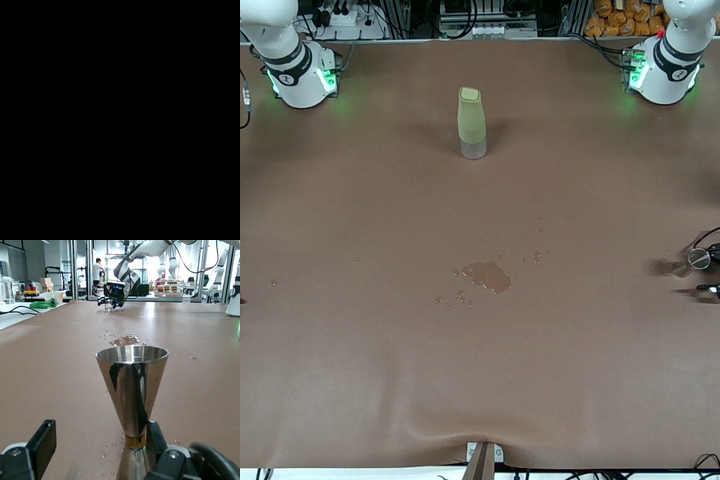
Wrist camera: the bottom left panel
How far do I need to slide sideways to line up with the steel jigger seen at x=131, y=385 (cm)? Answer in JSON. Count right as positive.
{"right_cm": 2.0}
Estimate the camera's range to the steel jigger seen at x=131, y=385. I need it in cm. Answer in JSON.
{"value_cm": 12.9}
